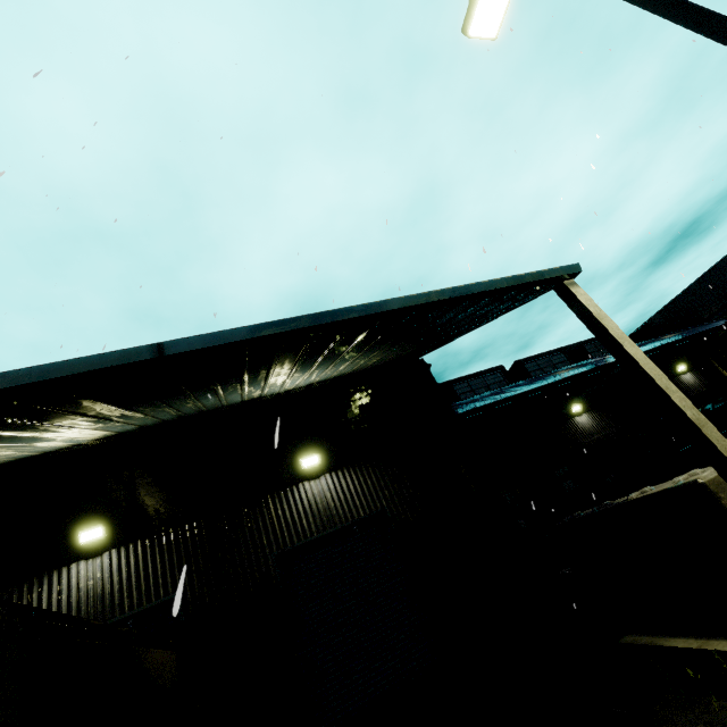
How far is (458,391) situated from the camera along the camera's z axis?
920 inches

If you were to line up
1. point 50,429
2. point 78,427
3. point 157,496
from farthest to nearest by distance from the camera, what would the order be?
point 157,496 > point 78,427 > point 50,429

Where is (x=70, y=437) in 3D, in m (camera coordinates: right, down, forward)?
(-5.74, 1.46, 7.13)

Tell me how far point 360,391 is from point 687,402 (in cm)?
782

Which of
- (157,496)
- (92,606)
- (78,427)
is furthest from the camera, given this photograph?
(157,496)

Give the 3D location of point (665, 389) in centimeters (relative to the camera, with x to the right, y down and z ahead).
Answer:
(439, 37, 529)

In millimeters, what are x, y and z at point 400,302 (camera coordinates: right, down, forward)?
(525, -864, 5168)

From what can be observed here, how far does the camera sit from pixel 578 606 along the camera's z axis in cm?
816

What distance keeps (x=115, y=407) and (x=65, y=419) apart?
668mm

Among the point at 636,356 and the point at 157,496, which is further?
the point at 157,496

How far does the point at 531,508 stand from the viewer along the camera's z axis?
54.0 ft

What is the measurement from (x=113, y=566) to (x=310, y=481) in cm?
457

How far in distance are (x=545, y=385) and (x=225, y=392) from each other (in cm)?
1055

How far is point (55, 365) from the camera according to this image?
12.4 feet

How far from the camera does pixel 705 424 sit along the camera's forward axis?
16.5 feet

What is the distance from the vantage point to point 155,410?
693 cm

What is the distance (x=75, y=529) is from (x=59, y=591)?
1.18 metres

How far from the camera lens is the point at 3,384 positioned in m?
3.60

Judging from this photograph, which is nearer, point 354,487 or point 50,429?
point 50,429

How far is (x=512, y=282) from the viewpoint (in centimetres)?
588

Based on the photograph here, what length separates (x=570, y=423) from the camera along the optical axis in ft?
64.0

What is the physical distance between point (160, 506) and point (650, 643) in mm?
10070

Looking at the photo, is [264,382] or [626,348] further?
[264,382]
